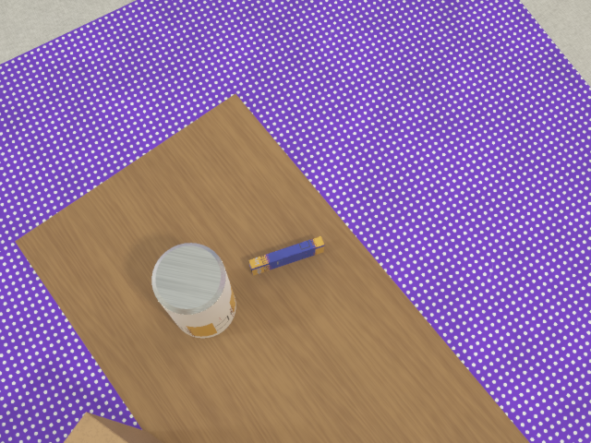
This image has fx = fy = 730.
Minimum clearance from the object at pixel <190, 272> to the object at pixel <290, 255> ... 2.7 cm
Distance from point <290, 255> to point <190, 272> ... 13.6 cm
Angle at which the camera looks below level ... 71 degrees
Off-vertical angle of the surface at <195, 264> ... 90 degrees
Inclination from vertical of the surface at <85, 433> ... 90 degrees
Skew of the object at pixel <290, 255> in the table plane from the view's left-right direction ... 19 degrees
